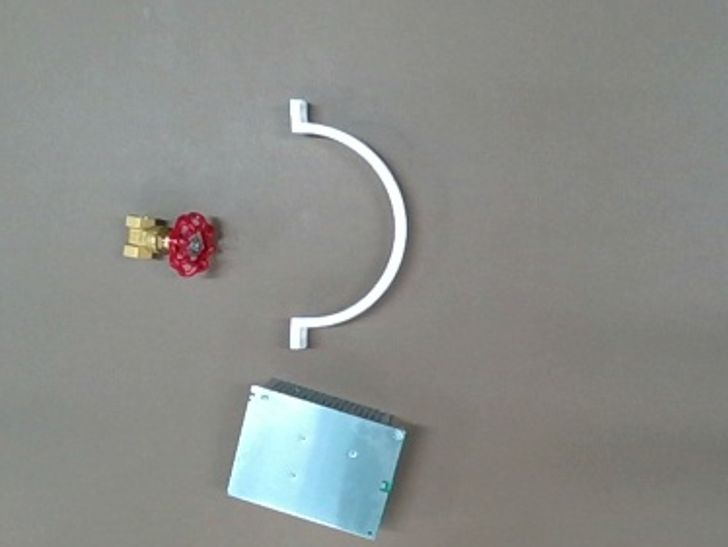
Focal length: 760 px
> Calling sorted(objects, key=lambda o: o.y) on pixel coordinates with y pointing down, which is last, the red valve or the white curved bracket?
the white curved bracket
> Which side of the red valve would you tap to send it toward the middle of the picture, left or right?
left
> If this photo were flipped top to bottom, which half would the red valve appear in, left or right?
left
